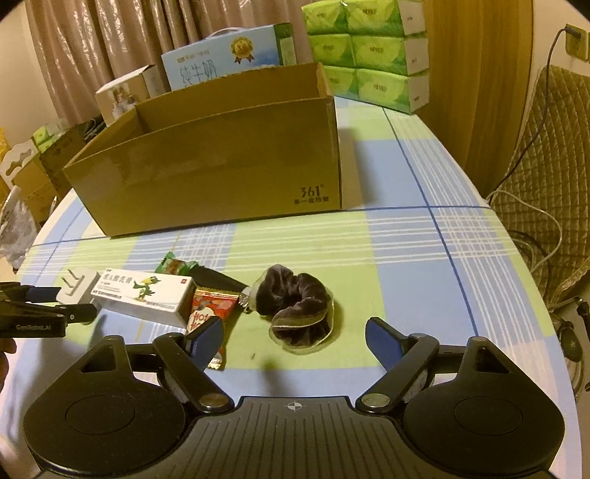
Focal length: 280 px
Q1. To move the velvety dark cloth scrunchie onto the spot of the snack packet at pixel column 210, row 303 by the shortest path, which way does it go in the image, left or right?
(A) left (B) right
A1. (A)

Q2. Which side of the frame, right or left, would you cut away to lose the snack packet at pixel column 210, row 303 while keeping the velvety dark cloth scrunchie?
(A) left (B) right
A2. (A)

